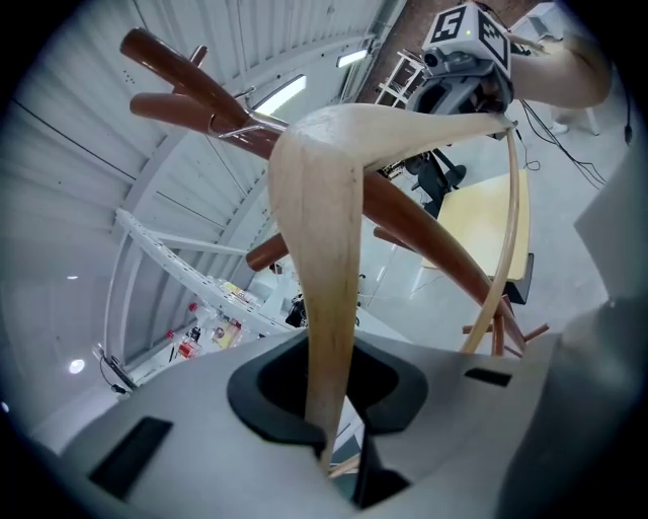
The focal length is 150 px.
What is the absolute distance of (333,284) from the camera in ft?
0.240

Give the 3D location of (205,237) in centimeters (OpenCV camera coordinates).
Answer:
(-192.3, -34.3, 210.2)

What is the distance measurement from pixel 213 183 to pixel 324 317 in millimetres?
2353

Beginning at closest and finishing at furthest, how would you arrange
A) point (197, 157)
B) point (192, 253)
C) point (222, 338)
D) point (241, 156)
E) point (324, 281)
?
point (324, 281) < point (222, 338) < point (192, 253) < point (197, 157) < point (241, 156)

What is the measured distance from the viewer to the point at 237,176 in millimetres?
2037

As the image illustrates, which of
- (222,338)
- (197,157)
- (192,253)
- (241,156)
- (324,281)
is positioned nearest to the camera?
(324,281)

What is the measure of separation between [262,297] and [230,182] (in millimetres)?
1842

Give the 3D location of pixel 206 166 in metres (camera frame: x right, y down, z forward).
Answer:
(-1.348, -1.057, 1.336)

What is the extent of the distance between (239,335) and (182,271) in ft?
0.739

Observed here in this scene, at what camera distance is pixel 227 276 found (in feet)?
3.669

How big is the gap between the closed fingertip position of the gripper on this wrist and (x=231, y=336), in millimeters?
394

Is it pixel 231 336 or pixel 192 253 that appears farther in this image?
pixel 192 253

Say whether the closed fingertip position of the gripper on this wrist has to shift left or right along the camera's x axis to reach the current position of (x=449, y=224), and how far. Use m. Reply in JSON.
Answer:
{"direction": "right", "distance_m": 0.791}

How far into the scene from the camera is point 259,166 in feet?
8.034

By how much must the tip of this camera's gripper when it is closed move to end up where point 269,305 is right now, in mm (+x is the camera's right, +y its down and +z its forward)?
(-165, 83, 310)

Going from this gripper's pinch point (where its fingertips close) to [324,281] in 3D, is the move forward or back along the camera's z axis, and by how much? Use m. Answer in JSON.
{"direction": "back", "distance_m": 0.037}

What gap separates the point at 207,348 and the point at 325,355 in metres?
0.497

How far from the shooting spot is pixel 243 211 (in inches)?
104.00

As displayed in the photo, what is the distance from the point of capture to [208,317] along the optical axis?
0.379 m

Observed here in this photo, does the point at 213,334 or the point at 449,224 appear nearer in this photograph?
the point at 213,334

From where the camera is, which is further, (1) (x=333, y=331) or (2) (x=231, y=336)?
(2) (x=231, y=336)

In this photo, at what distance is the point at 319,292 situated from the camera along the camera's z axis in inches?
2.92

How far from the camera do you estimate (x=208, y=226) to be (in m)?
2.032

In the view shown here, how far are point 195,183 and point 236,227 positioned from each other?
1.296 m

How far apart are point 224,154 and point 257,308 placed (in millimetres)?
2108

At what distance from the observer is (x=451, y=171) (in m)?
1.864

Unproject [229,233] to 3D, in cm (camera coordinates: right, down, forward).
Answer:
(-175.9, -47.0, 256.7)
